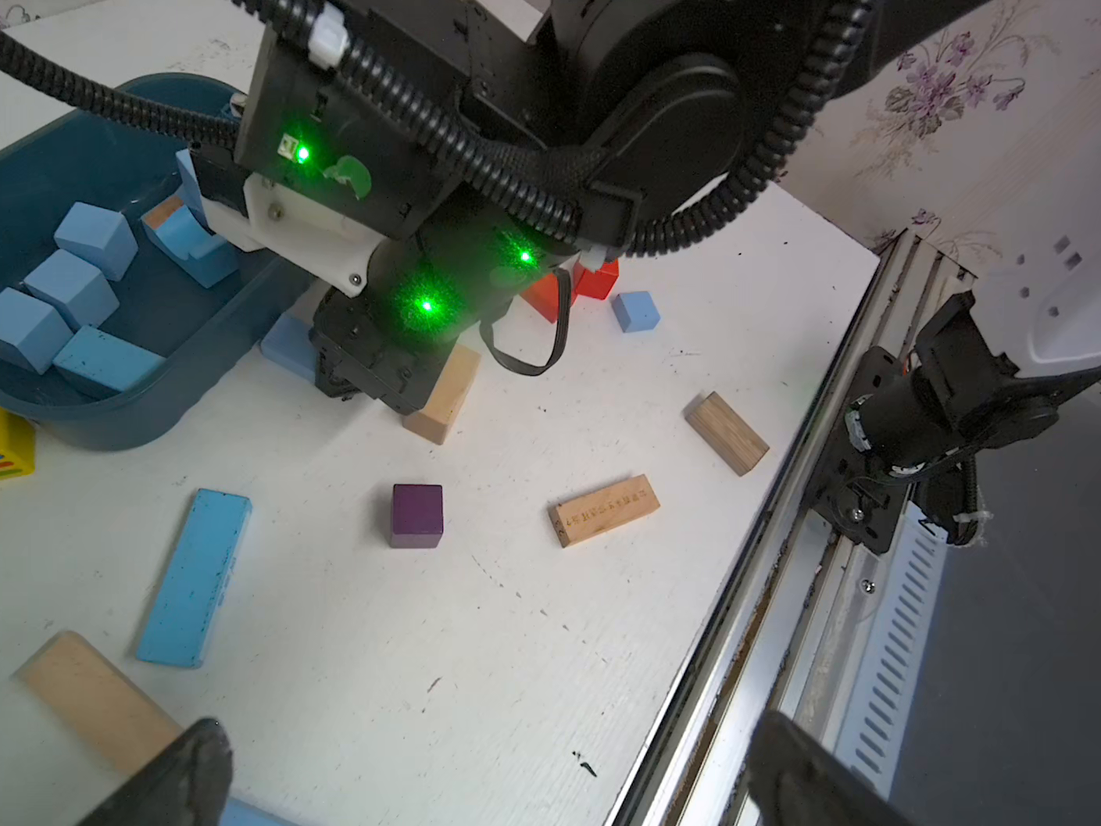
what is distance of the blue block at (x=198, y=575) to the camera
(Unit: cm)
28.2 cm
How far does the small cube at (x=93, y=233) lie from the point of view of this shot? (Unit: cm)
33.6 cm
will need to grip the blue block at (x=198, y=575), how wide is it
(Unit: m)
0.031 m
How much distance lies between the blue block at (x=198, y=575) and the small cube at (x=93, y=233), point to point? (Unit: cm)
22.1 cm
